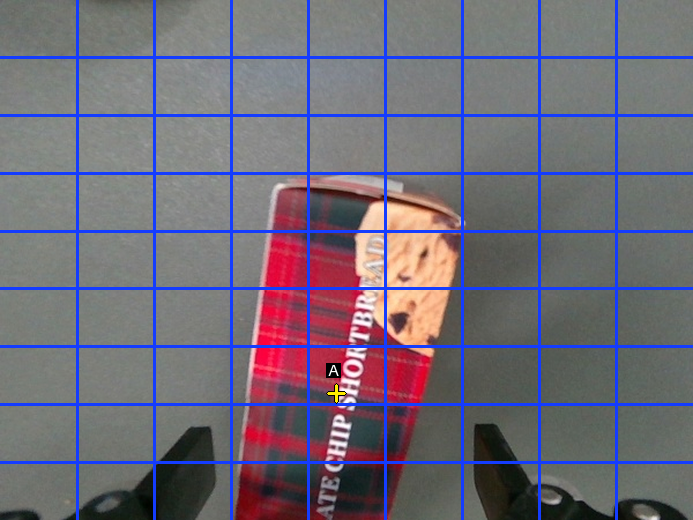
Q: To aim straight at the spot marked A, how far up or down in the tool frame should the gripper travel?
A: 1.3 inches up
